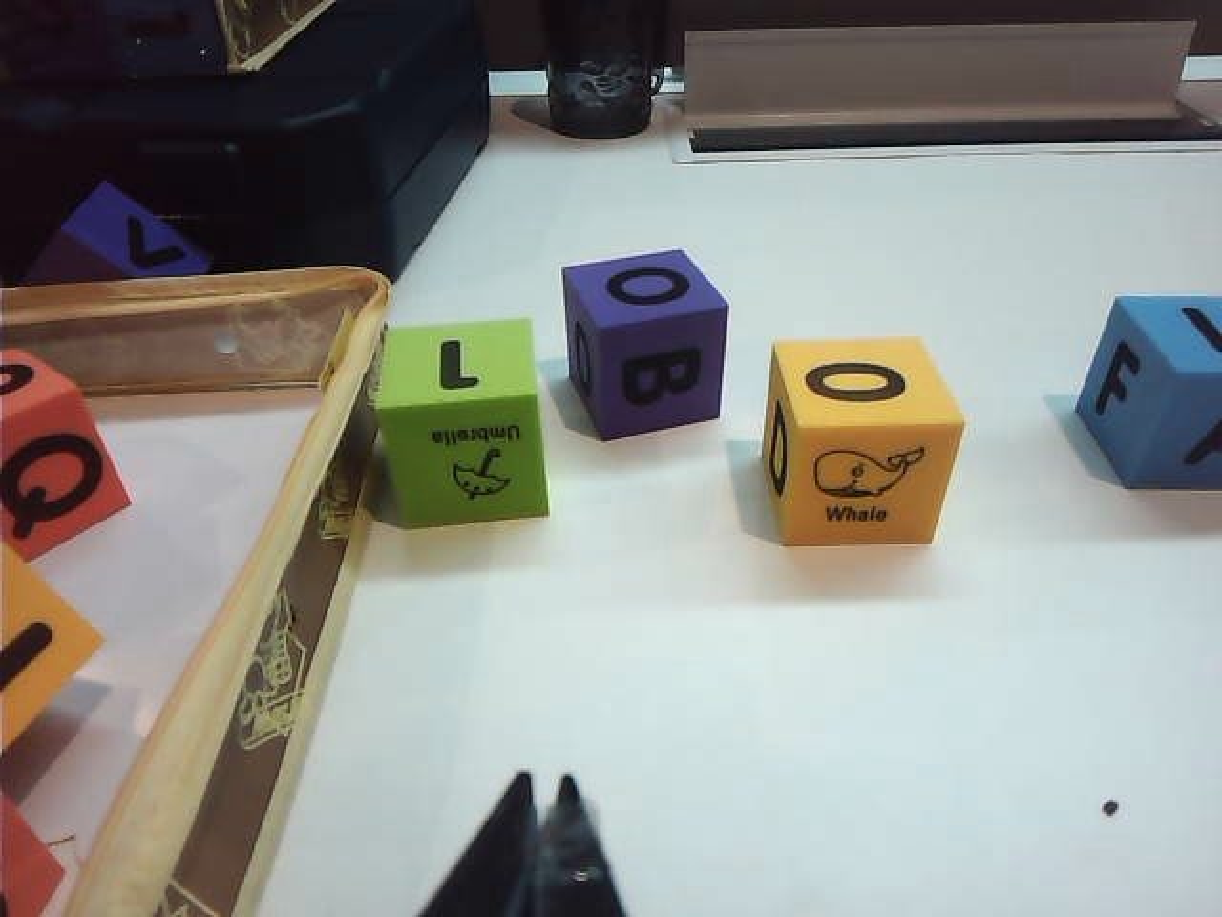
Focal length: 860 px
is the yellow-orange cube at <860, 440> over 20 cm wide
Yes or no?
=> no
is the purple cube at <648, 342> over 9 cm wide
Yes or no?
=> no
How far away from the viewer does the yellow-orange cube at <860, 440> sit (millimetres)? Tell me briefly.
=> The yellow-orange cube at <860, 440> sits 261 mm from the camera.
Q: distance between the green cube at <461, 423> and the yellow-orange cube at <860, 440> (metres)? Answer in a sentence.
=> The estimated distance from the yellow-orange cube at <860, 440> to the green cube at <461, 423> is 0.124 m.
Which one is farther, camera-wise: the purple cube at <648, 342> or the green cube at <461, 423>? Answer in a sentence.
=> Of the purple cube at <648, 342> and the green cube at <461, 423>, the more distant from the viewpoint is the purple cube.
